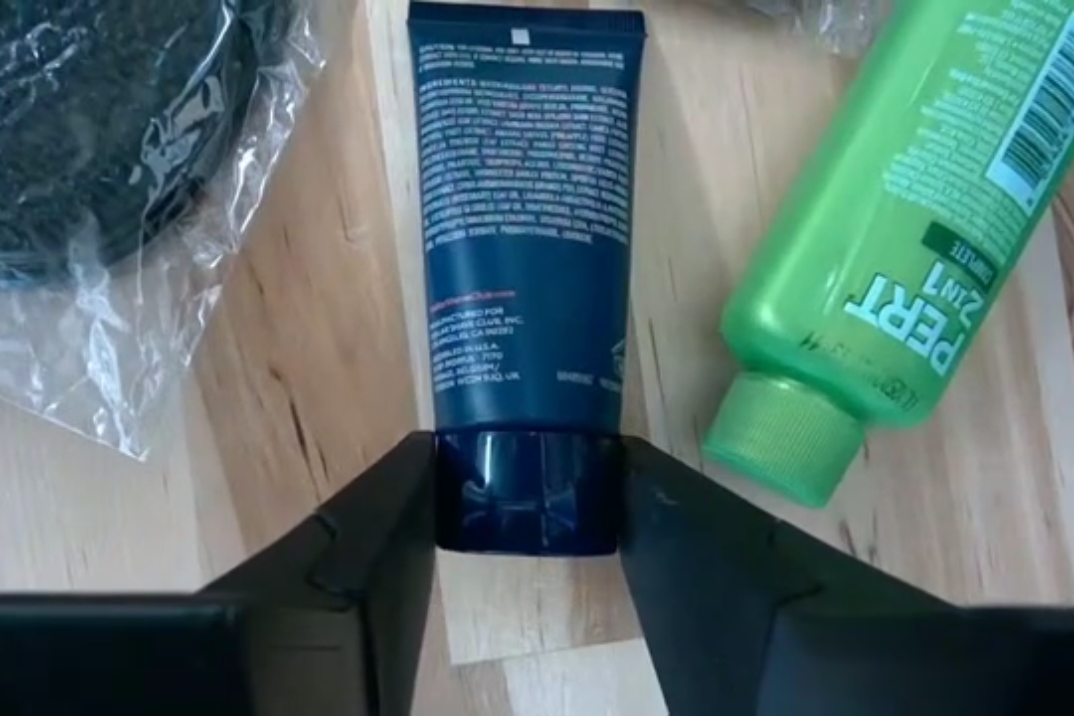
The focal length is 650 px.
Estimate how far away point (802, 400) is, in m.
0.10
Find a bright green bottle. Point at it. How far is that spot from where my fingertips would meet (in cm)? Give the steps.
Where the fingertips would meet: pixel (525, 476), depth ≈ 11.0 cm
Bright green bottle: pixel (901, 237), depth ≈ 9.8 cm
Forward = object depth - fingertip depth = 9.8 - 11.0 = -1.2 cm
Right of the fingertips ≈ 5.7 cm
Down from the fingertips ≈ -3.8 cm
Distance = sqrt(forward^2 + right^2 + down^2) = sqrt((-1.2)^2 + 5.7^2 + (-3.8)^2) = 7.0 cm
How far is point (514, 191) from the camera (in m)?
0.10
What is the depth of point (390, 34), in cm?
12.2
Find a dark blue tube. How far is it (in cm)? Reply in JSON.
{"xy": [520, 259], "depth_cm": 9.9}
